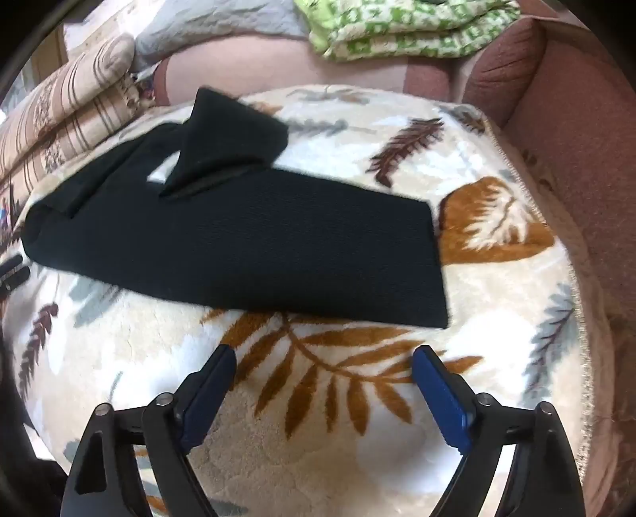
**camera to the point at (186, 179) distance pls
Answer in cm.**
17.6 cm

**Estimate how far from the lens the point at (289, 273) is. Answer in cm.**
13.8 cm

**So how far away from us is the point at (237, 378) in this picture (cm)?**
11.2 cm

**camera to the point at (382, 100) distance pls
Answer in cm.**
33.4 cm

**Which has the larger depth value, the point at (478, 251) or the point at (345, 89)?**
The point at (345, 89)

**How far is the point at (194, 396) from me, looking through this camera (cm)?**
7.1 cm

